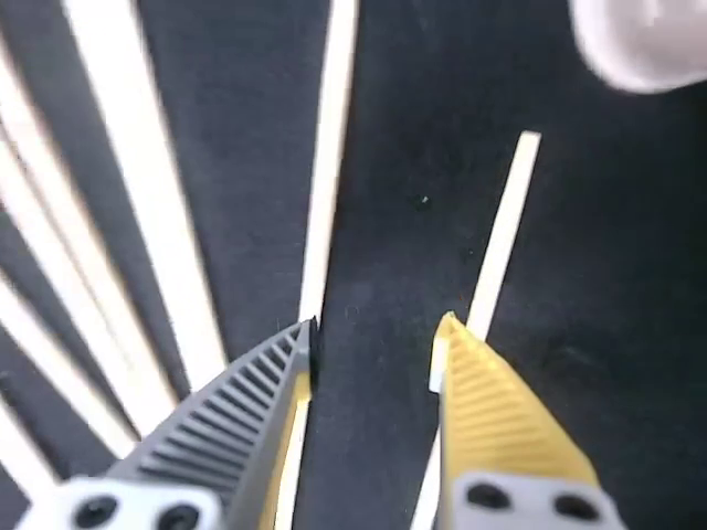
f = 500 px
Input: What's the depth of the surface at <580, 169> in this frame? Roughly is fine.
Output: 0.13 metres
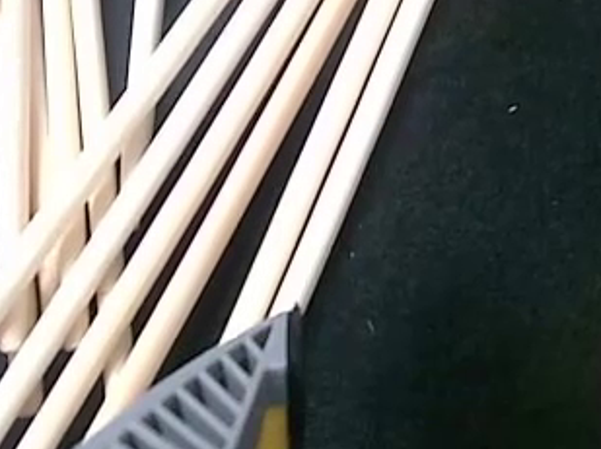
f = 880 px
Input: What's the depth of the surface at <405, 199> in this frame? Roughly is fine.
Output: 0.16 metres
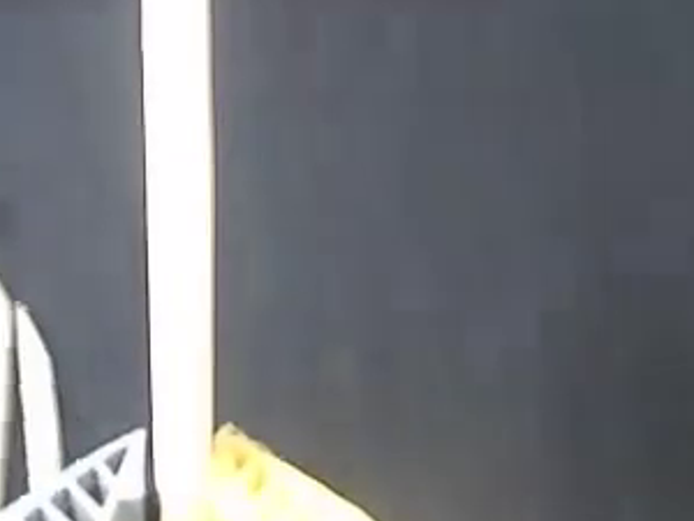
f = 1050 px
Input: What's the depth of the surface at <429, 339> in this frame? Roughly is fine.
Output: 0.27 metres
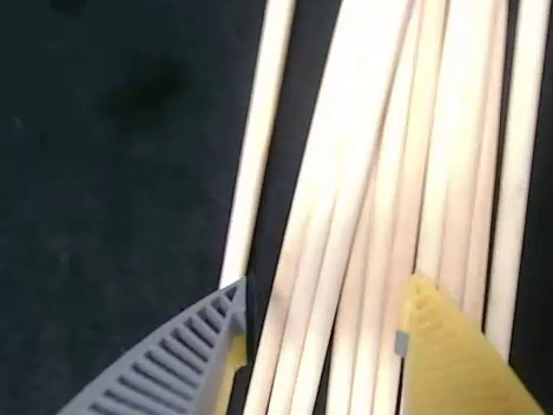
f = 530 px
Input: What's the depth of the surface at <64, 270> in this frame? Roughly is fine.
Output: 0.14 metres
